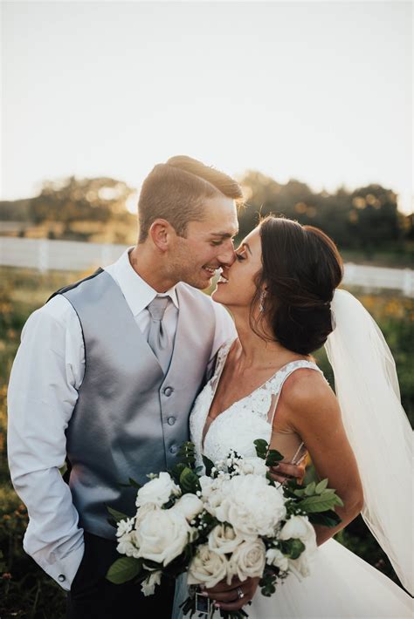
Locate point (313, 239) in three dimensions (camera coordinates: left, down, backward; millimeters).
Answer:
(-523, -347, -2568)

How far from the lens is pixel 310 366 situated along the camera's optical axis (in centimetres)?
247

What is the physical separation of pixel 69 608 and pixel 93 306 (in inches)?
55.8

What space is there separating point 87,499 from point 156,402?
1.79 ft

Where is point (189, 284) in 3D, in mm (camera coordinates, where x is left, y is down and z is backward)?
(88, -128, -2684)

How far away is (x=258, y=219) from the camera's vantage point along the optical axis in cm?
299

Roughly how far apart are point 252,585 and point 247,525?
17.7 inches

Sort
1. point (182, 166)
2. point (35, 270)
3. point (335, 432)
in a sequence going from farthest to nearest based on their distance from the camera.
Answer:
point (35, 270)
point (182, 166)
point (335, 432)

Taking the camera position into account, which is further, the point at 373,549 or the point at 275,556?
the point at 373,549

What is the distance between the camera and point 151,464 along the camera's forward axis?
2377 mm

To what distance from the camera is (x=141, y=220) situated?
2.76 meters

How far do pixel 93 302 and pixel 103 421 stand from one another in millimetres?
532

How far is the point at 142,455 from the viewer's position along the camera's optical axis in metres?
2.36

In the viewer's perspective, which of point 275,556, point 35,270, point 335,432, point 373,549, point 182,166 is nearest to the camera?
point 275,556

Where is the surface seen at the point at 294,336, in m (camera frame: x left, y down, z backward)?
(-0.44, 0.13, -2.63)

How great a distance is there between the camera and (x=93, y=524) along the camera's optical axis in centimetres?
236

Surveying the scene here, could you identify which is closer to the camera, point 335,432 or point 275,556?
point 275,556

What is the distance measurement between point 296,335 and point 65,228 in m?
25.5

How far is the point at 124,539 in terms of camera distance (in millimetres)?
1791

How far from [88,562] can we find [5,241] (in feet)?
50.5

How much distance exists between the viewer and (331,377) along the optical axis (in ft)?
12.1

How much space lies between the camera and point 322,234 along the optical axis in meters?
2.62

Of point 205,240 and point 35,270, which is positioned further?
point 35,270
